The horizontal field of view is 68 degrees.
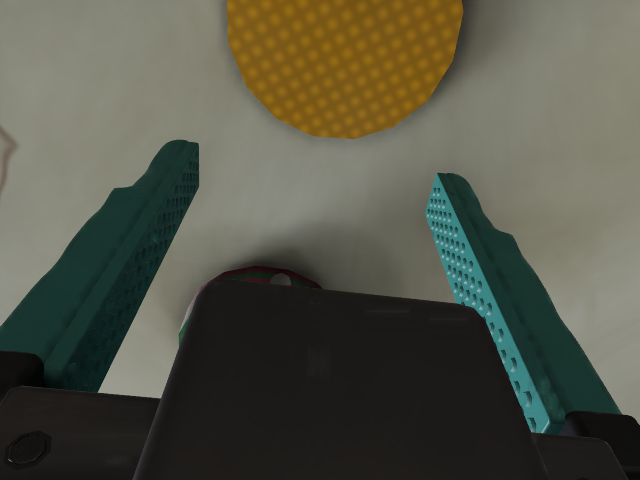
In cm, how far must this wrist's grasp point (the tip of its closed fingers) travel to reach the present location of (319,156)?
5.2

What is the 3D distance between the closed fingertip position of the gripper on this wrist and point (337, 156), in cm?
5.3

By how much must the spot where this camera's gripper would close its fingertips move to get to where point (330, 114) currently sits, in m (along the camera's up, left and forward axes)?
(0.031, -0.006, 0.034)

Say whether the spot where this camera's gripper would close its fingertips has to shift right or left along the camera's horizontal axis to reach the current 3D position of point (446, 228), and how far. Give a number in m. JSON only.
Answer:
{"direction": "right", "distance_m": 0.040}

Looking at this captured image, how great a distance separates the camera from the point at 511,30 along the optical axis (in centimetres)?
18.7

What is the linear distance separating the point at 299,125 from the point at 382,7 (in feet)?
0.18

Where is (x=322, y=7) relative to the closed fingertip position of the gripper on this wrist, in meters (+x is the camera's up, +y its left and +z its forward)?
(0.066, -0.002, 0.011)

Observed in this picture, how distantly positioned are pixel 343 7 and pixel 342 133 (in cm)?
4.9

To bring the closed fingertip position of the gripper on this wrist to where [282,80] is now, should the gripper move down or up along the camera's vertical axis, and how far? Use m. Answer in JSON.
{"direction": "up", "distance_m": 0.043}

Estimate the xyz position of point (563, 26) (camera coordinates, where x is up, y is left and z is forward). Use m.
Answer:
(0.083, -0.095, 0.186)

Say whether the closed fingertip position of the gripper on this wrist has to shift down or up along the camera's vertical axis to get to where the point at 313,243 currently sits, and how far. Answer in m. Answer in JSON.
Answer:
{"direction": "down", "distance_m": 0.023}

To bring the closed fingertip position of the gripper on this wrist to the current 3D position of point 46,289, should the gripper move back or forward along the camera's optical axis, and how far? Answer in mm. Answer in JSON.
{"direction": "back", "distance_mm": 76}

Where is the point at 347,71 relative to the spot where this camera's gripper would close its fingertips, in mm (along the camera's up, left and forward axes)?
(46, -12, 24)

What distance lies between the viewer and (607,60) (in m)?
0.19

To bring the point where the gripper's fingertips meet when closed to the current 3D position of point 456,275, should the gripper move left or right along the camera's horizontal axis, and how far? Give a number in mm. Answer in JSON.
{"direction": "right", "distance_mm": 39}

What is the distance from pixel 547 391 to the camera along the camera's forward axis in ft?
0.28

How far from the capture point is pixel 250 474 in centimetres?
3.3

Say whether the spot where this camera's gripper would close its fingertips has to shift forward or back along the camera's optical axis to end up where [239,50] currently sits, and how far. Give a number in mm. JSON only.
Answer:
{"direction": "forward", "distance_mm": 20}

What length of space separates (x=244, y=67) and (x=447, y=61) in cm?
8.0

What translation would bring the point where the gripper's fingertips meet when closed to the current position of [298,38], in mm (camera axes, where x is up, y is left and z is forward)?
(57, 7, 17)
